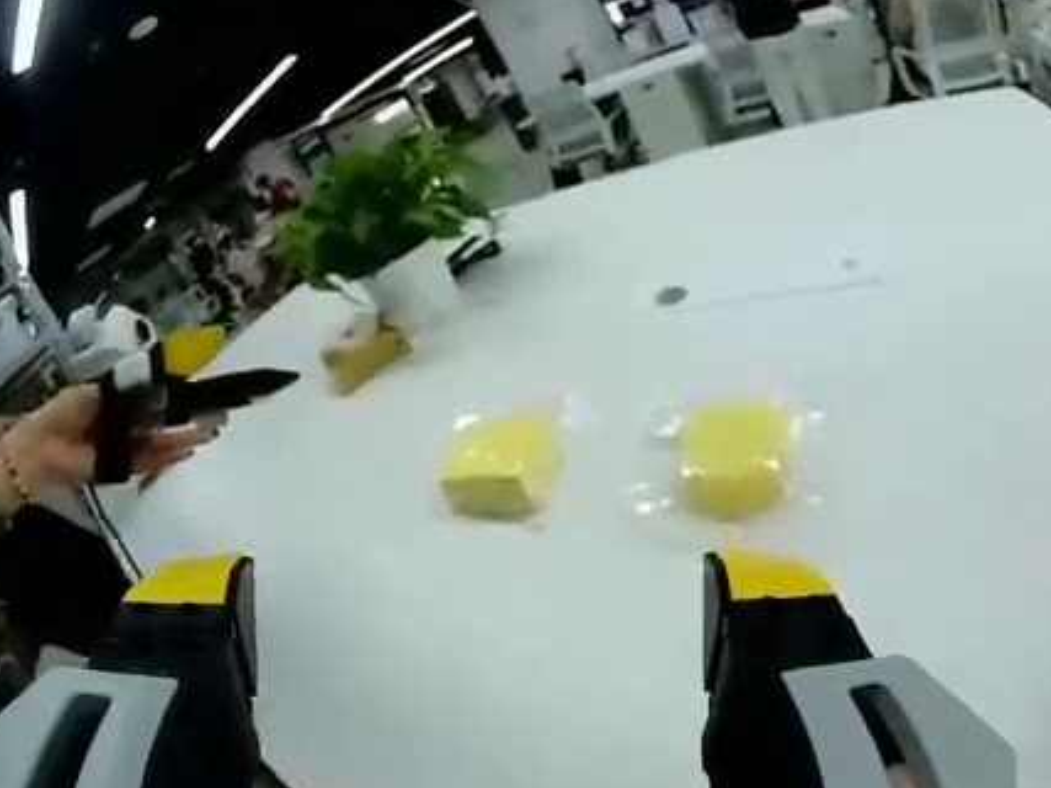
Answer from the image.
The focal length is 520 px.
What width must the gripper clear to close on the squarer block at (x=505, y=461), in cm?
10.2 centimeters
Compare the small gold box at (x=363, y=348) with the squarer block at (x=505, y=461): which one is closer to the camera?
the squarer block
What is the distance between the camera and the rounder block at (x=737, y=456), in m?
0.298 meters
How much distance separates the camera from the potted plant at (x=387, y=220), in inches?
30.8 inches
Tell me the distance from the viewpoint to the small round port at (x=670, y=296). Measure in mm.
577 millimeters
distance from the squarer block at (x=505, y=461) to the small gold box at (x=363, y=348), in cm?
44.0 centimeters
